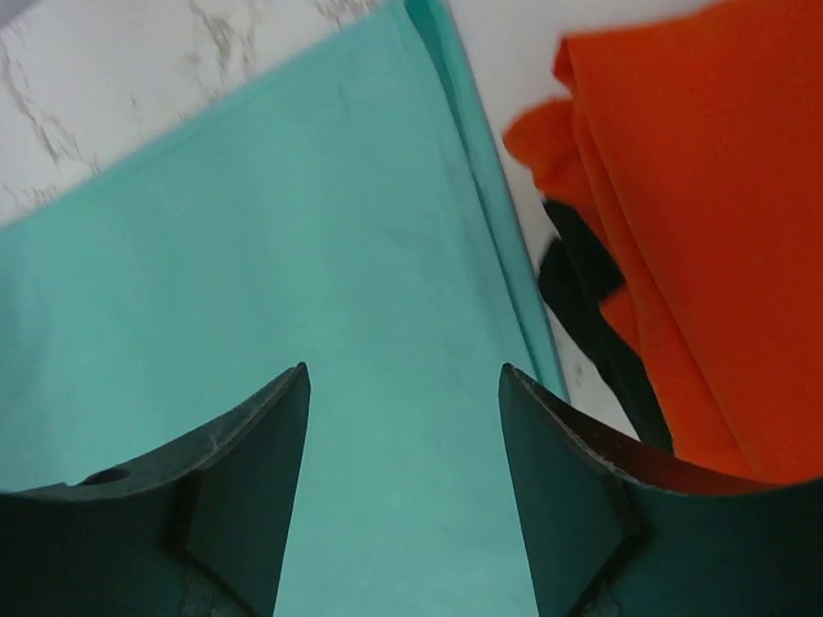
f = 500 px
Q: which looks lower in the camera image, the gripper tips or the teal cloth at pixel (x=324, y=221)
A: In the camera image, the gripper tips appear lower than the teal cloth at pixel (x=324, y=221).
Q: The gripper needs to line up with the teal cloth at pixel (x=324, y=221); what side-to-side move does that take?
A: Estimate: 1.6 inches to the left.
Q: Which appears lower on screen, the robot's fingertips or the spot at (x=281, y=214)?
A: The robot's fingertips are lower in the picture.
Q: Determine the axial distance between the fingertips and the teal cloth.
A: Looks like 4.6 inches.
